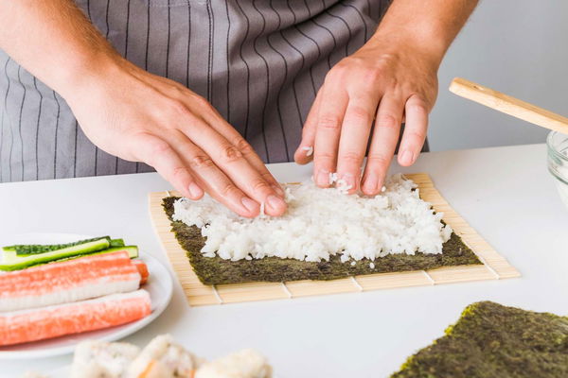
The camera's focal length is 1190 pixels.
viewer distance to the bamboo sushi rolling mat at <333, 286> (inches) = 32.3
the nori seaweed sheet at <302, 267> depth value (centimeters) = 84.1
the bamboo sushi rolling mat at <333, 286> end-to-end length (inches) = 9.2
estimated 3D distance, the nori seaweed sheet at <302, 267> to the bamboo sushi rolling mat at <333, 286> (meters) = 0.031
